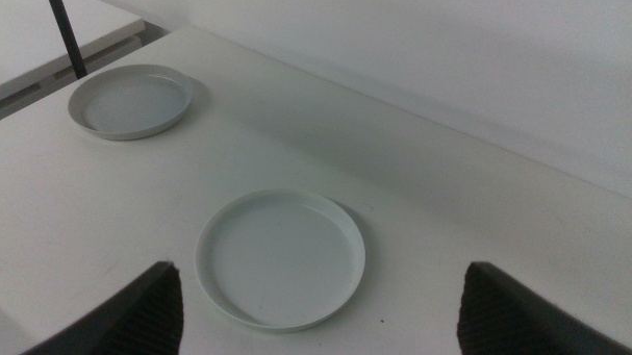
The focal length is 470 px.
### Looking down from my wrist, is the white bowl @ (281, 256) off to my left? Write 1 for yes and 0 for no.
1

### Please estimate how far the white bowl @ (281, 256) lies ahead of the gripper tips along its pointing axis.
360 mm from the fingertips.

